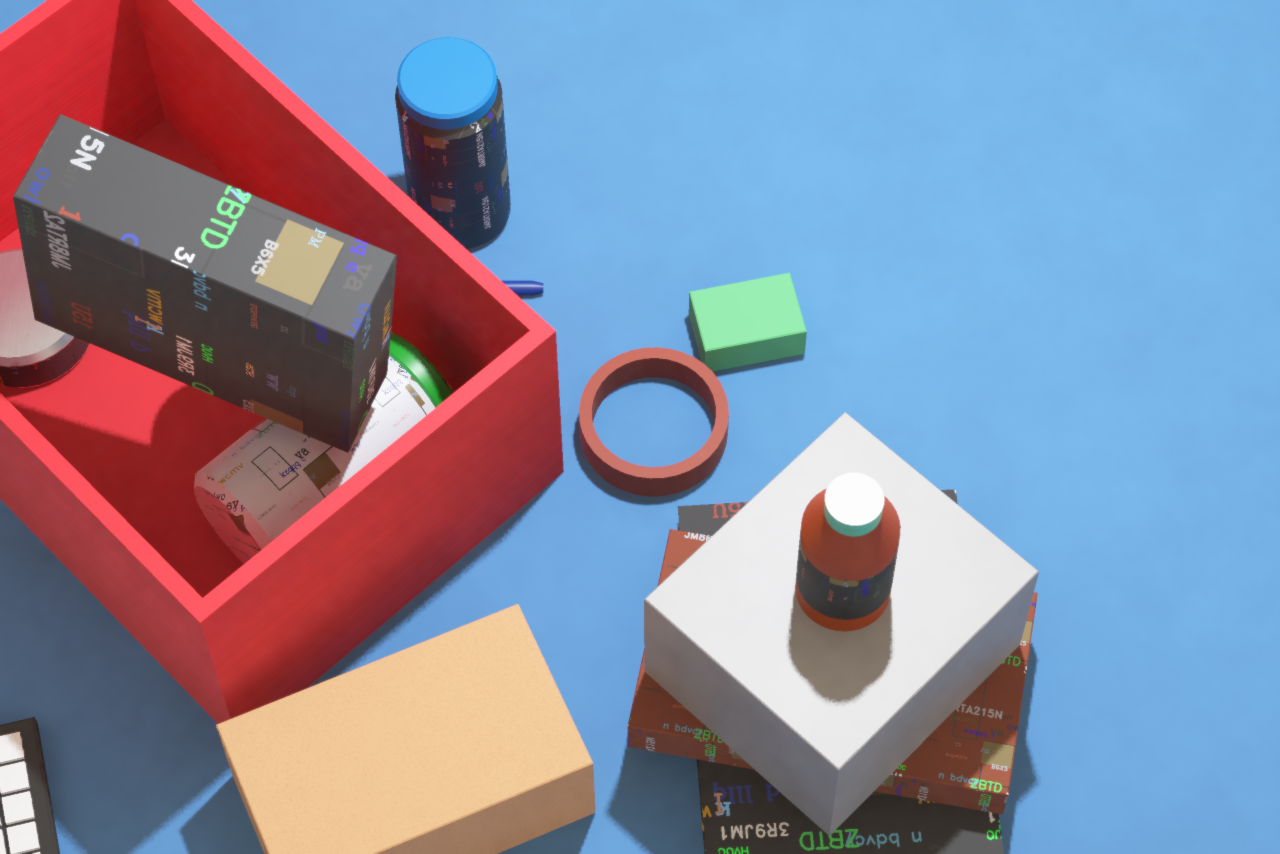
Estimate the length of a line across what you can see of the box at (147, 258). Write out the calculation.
Real span ≈ 22.9 cm
Endpoints: (14, 202), (388, 361)
Apparent span = √((388 - 14)² + (361 - 202)²) = 406 px
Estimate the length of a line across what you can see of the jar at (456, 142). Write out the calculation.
Real span ≈ 6.3 cm
Endpoints: (402, 149), (505, 136)
Apparent span = √((505 - 402)² + (149 - 136)²) = 104 px
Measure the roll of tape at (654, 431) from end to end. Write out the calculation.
Real span ≈ 9.5 cm
Endpoints: (654, 347), (654, 495)
Apparent span = 495 - 347 = 148 px
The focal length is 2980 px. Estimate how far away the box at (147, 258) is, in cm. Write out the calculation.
Depth = focal length × real span / apparent span = 2980 × 22.9 / 406 = 168.1 cm
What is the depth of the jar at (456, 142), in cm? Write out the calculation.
Depth = focal length × real span / apparent span = 2980 × 6.3 / 104 = 180.5 cm
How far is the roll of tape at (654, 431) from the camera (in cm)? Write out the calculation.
Depth = focal length × real span / apparent span = 2980 × 9.5 / 148 = 191.3 cm
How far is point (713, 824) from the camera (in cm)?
169.2
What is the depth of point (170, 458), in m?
1.83
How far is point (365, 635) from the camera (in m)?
1.77
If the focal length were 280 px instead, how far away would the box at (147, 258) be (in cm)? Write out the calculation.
Depth = focal length × real span / apparent span = 280 × 22.9 / 406 = 15.8 cm
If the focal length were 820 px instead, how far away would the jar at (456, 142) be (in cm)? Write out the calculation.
Depth = focal length × real span / apparent span = 820 × 6.3 / 104 = 49.7 cm
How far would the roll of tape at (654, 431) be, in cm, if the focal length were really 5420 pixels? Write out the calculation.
Depth = focal length × real span / apparent span = 5420 × 9.5 / 148 = 347.9 cm
